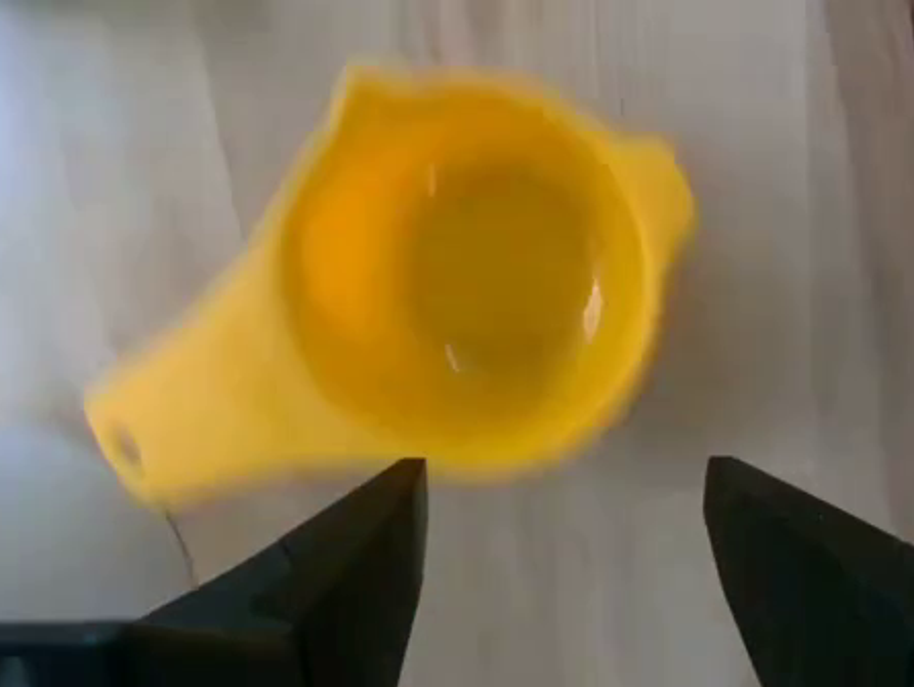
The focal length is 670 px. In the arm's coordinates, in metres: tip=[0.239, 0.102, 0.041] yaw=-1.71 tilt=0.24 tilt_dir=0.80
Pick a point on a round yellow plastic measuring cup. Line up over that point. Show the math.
Round yellow plastic measuring cup: pixel (439, 288)
Spot straight below the gripper: (601, 406)
Gap right in the image ≈ -0.036 m
Gap up in the image ≈ 0.030 m
Image right, in the arm's axes = (cos(yaw), sin(yaw)) = (cos(-1.71), sin(-1.71)) = (-0.139, -0.990)
Image up, in the arm's axes = (-sin(yaw), cos(yaw)) = (0.990, -0.139)
Move = gap right × image right + gap up × image up = -0.036 × (-0.139, -0.990) + 0.030 × (0.990, -0.139) = (0.035, 0.031) m
Target = tip + move = (0.239, 0.102) + (0.035, 0.031) = (0.274, 0.133) m
Distance to move = √(0.035² + 0.031²) = 0.047 m
Lined up already (within 0.02 m)? 0.047 ≥ 0.02, so no
